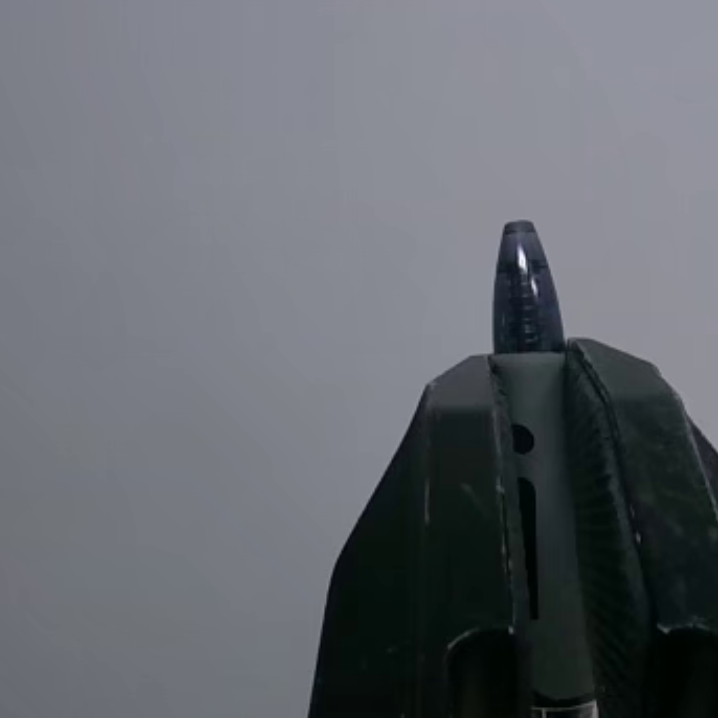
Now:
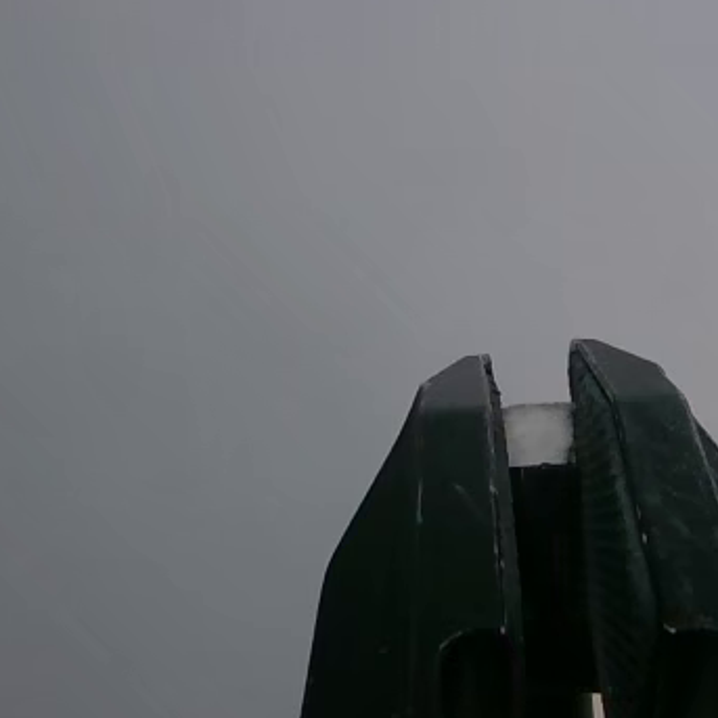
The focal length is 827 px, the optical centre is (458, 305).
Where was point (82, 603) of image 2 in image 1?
[19, 705]
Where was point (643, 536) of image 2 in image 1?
on the gripper
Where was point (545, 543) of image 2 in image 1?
moved
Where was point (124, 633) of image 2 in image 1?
out of view
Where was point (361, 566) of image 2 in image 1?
on the gripper
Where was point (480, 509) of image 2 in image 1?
on the gripper
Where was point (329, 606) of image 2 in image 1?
on the gripper
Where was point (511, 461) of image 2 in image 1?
on the gripper
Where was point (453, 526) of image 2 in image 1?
on the gripper
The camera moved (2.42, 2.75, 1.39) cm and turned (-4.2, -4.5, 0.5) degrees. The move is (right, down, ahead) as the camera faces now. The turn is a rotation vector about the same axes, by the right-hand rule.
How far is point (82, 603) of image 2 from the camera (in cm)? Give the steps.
In image 1: (19, 705)
Lens distortion: too large to triangulate
Depth by eye ≈ 81.2 cm
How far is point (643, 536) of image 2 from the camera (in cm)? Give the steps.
In image 1: it moves with the camera, so can't triangulate
Depth by eye ≈ 6.3 cm
